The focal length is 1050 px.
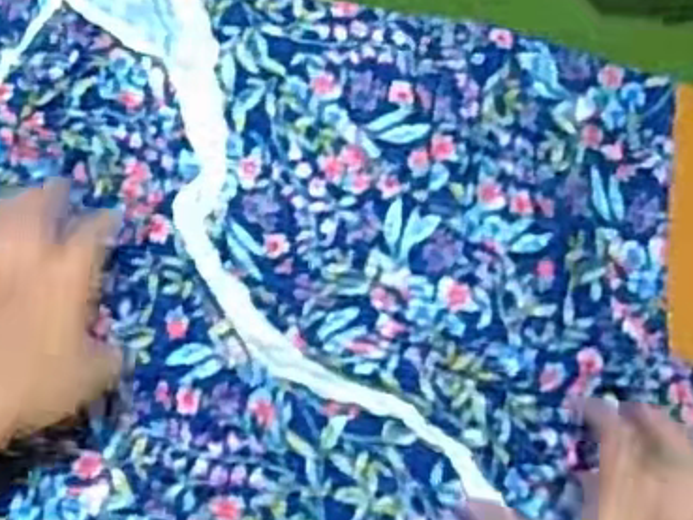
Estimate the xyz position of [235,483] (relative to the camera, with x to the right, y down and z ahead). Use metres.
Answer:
(-0.063, 0.124, 0.590)

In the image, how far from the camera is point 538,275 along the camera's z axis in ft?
2.187

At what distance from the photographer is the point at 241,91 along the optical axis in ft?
2.178

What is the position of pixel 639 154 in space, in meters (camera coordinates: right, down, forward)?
(0.183, -0.069, 0.721)

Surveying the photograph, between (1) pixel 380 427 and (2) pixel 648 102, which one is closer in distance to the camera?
(1) pixel 380 427

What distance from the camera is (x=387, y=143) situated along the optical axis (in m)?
0.683

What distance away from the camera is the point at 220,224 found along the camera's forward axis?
2.074 feet

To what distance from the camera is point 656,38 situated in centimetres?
109.4

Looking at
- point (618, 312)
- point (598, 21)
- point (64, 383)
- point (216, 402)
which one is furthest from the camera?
point (598, 21)

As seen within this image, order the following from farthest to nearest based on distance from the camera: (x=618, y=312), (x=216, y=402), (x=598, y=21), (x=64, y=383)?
(x=598, y=21), (x=618, y=312), (x=216, y=402), (x=64, y=383)

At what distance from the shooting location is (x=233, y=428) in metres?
0.597

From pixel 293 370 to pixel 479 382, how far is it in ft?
0.340

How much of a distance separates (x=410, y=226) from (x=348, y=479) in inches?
6.25

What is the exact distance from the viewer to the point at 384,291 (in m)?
0.643

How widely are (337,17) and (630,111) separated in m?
0.200

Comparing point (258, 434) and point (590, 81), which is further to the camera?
point (590, 81)

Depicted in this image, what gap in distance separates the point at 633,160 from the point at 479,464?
23.6cm

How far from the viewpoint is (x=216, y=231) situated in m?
0.630

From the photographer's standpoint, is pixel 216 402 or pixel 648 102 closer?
pixel 216 402

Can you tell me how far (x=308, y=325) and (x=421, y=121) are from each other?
165 millimetres

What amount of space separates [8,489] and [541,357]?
0.309 meters

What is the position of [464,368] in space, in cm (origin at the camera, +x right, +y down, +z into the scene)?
(6.4, 6.1, 62.5)

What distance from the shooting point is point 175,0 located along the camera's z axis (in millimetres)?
674
